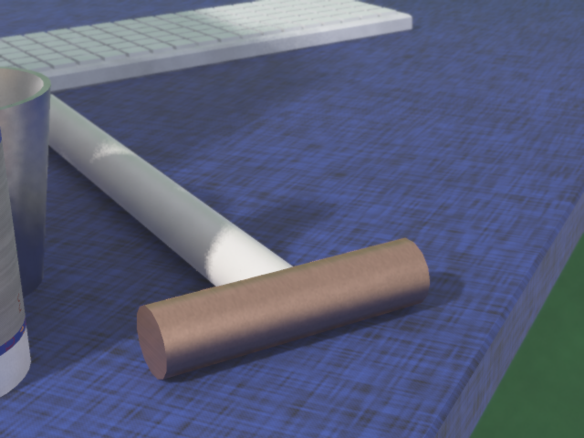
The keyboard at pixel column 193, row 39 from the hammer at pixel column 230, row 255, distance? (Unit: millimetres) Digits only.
417
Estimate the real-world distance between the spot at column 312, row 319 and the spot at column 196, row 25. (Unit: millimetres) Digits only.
509
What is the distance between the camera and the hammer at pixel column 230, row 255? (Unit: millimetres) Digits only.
412
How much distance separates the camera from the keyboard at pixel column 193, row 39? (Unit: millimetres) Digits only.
798
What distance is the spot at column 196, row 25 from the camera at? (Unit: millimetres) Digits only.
849
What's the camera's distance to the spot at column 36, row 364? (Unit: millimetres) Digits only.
383
